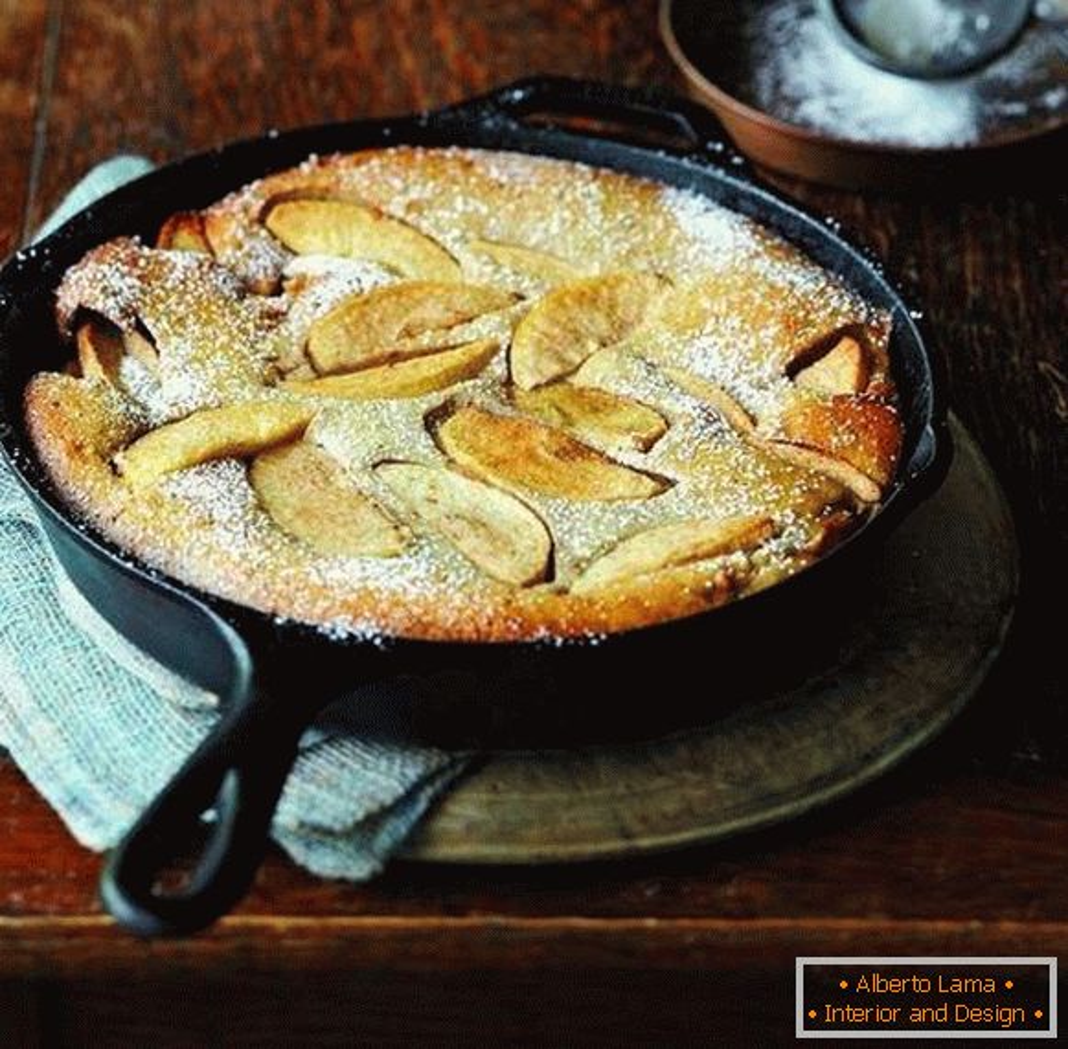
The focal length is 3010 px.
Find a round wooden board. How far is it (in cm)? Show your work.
Position in the image: (769, 735)
Opposite edges: (410, 857), (1011, 575)
Size in the image = √((1011 − 410)² + (857 − 575)²) = 664 px
Physical size ≈ 18.1 cm
Distance = focal length × physical size ÷ size in the image = 3010 × 18.1 ÷ 664 = 82.0 cm
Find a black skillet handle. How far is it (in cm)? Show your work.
Position in the image: (614, 111)
Opposite edges: (460, 103), (747, 162)
Size in the image = √((747 − 460)² + (162 − 103)²) = 293 px
Physical size ≈ 9.4 cm
Distance = focal length × physical size ÷ size in the image = 3010 × 9.4 ÷ 293 = 96.6 cm
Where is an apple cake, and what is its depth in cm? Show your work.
Position in the image: (467, 397)
Opposite edges: (34, 390), (894, 412)
Size in the image = √((894 − 34)² + (412 − 390)²) = 860 px
Physical size ≈ 24.6 cm
Distance = focal length × physical size ÷ size in the image = 3010 × 24.6 ÷ 860 = 86.1 cm
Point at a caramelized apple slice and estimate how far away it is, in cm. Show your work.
Position in the image: (539, 458)
Opposite edges: (438, 428), (658, 493)
Size in the image = √((658 − 438)² + (493 − 428)²) = 229 px
Physical size ≈ 6.4 cm
Distance = focal length × physical size ÷ size in the image = 3010 × 6.4 ÷ 229 = 84.1 cm
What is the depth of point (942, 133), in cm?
111.9
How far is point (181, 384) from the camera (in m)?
0.863
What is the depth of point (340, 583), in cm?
79.0
